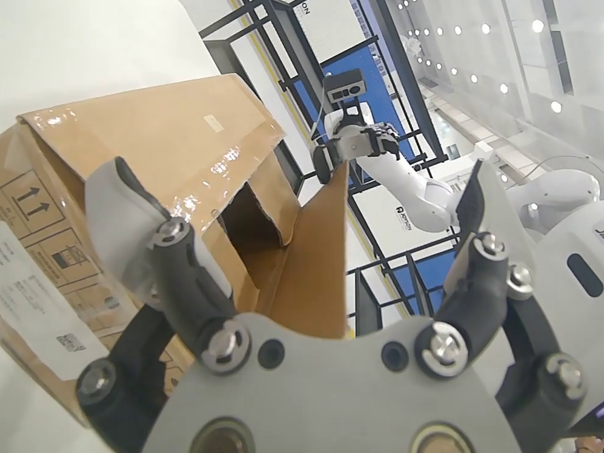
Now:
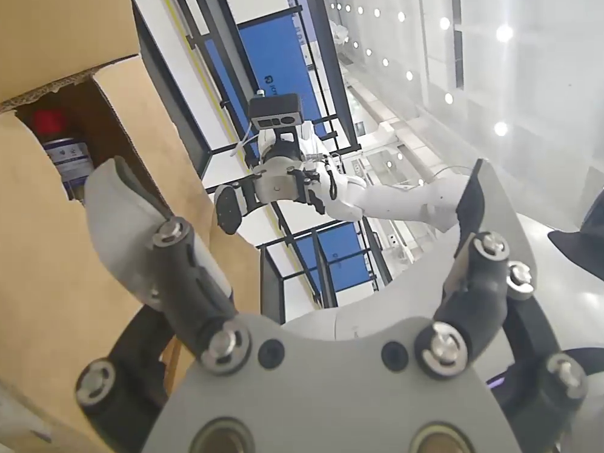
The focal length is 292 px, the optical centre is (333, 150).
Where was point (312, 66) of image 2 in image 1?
[395, 95]
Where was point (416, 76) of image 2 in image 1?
[512, 88]
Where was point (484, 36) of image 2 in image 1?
[589, 32]
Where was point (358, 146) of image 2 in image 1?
[445, 157]
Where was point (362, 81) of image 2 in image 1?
[450, 102]
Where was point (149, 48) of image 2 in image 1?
hidden
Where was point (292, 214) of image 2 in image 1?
[387, 243]
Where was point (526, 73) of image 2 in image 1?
out of view
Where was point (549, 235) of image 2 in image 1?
out of view
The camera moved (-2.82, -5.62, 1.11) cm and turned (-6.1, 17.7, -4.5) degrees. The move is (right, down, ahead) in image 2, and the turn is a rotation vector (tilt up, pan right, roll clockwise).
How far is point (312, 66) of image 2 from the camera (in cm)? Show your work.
Match in image 1: (395, 95)
Lens distortion: small
Corrected for the turn = (395, 95) rotated by (6.1, -17.7, 4.5) degrees = (310, 65)
Parallax in x = 310 - 312 = -2 px, too small to triangulate
Depth ≈ 313.8 cm
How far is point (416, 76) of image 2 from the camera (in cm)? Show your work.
Match in image 1: (512, 88)
Lens distortion: small
Corrected for the turn = (512, 88) rotated by (6.1, -17.7, 4.5) degrees = (412, 74)
Parallax in x = 412 - 416 = -4 px, too small to triangulate
Depth ≈ 674.8 cm
